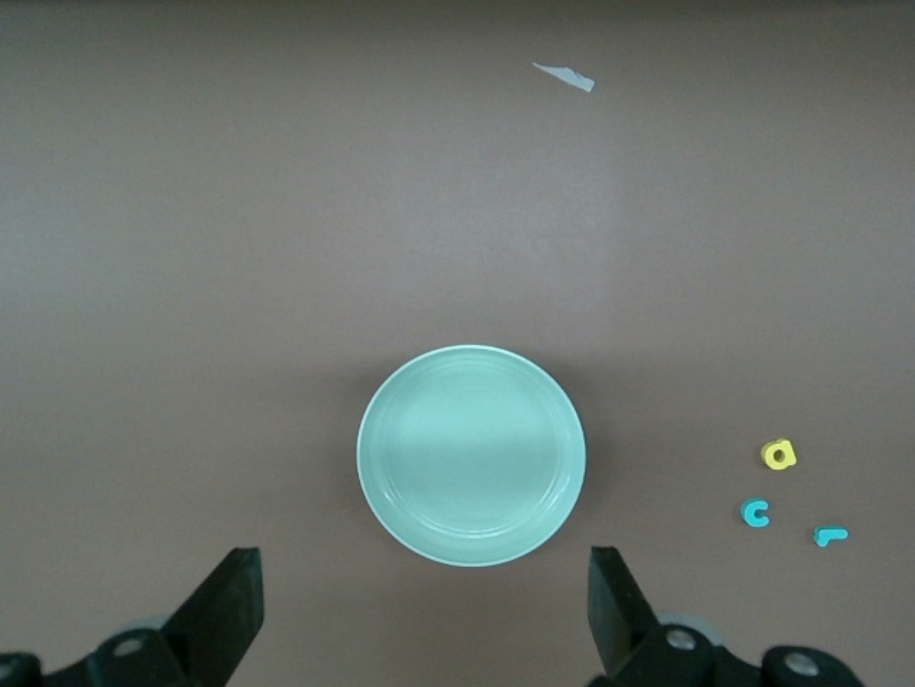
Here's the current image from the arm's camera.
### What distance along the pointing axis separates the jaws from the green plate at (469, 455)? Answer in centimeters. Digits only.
33.2

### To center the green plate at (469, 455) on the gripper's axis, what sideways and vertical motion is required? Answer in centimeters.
right by 1.7 and down by 6.3

